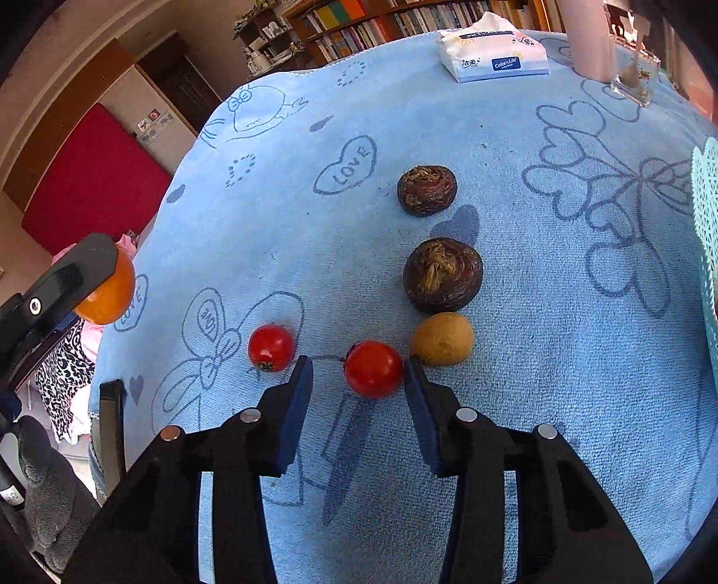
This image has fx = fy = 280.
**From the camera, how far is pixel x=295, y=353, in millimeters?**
164 millimeters

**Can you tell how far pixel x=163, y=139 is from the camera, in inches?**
93.0 inches

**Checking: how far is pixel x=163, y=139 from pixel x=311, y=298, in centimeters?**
371.5 centimeters

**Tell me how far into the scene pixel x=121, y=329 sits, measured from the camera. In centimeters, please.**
24.9 centimeters

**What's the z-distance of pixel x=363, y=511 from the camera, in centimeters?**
10.1 centimeters

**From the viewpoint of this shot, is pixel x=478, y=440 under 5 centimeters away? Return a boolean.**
False

